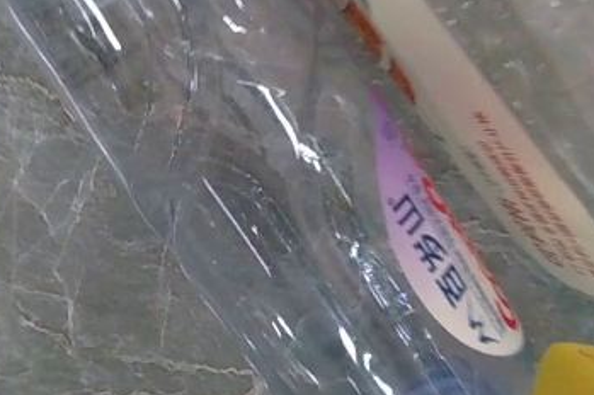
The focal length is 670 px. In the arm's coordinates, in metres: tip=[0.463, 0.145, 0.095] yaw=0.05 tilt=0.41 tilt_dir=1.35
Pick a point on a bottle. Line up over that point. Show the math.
Bottle: at (217, 85)
Going straight down, the gripper lands at: (169, 243)
Error right in the picture ≈ 0.006 m
Error up in the picture ≈ 0.041 m
Picture right, in the arm's axes = (cos(yaw), sin(yaw)) = (cos(0.05), sin(0.05)) = (0.999, 0.050)
Picture up, in the arm's axes = (-sin(yaw), cos(yaw)) = (-0.050, 0.999)
Move = error right × picture right + error up × picture up = 0.006 × (0.999, 0.050) + 0.041 × (-0.050, 0.999) = (0.004, 0.041) m
Goal = tip + move = (0.463, 0.145) + (0.004, 0.041) = (0.467, 0.186) m
Length of the move = √(0.004² + 0.041²) = 0.041 m
Lined up already (within 0.02 m)? 0.041 ≥ 0.02, so no
